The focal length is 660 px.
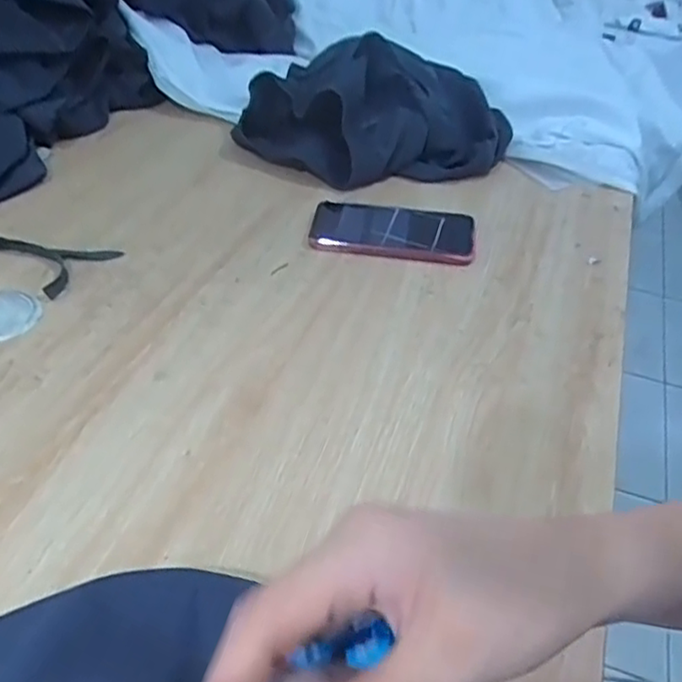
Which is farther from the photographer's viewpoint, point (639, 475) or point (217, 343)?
point (639, 475)

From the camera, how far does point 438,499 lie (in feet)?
1.45

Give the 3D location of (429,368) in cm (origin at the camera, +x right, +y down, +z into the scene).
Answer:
(7.1, 2.2, 53.1)

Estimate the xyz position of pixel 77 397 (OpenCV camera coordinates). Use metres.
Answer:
(-0.192, 0.041, 0.482)

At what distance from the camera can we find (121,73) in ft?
2.79

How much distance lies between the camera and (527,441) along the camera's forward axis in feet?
1.57

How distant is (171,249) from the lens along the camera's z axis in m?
0.63

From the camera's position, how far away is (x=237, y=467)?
44.5 centimetres

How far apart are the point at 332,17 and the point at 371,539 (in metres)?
1.02

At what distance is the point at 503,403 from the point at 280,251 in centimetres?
26.6

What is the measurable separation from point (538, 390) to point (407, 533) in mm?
348

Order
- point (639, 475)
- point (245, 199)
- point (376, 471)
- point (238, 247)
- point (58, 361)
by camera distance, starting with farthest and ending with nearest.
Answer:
point (639, 475) > point (245, 199) > point (238, 247) > point (58, 361) > point (376, 471)

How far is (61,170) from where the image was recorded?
2.390 feet

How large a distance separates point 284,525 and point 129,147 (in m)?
0.55

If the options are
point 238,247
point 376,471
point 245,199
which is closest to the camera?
point 376,471

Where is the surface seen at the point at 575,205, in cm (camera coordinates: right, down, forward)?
(25.9, -15.0, 72.9)

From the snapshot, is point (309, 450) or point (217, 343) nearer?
point (309, 450)

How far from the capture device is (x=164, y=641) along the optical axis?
30.8 cm

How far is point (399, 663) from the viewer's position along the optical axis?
0.18m

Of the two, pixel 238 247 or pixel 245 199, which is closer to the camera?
pixel 238 247

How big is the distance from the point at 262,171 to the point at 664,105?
1.806 feet

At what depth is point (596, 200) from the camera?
741 millimetres

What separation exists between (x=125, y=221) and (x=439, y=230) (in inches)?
12.40
